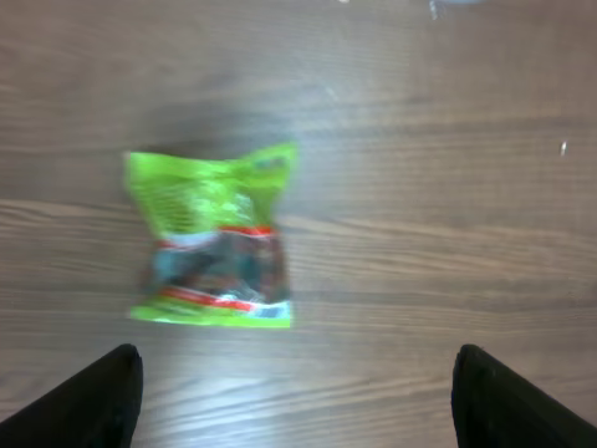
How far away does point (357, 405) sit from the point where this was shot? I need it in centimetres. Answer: 41.8
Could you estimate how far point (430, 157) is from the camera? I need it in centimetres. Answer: 39.3
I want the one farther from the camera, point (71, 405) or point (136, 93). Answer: point (136, 93)
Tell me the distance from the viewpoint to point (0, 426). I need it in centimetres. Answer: 6.0
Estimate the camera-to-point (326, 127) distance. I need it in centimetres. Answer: 37.1
